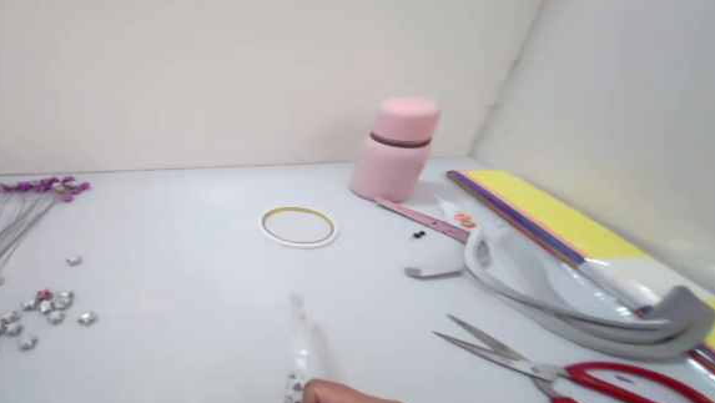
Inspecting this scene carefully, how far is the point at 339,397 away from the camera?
0.235 meters

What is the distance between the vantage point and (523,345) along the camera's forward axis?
39.5cm

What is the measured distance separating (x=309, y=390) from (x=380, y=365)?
0.378ft

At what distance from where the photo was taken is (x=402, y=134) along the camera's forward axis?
1.595ft

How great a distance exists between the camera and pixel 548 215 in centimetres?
116.5

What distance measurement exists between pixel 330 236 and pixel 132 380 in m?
0.272

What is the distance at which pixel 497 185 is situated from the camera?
1217 millimetres

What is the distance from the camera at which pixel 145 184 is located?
474 millimetres

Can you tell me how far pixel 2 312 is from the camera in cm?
26.2

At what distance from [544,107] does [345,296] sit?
1.425ft

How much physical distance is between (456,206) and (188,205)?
33.6 centimetres

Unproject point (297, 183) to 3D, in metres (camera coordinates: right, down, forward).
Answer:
(-0.080, -0.034, 0.552)

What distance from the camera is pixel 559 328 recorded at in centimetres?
41.9

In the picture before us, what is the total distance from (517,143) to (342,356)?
0.481 meters

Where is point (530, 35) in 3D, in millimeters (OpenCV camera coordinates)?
(213, -293, 608)

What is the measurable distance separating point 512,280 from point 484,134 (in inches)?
13.98

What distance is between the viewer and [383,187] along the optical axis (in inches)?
20.97

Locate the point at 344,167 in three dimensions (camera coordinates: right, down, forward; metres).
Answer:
(-0.020, -0.070, 0.622)
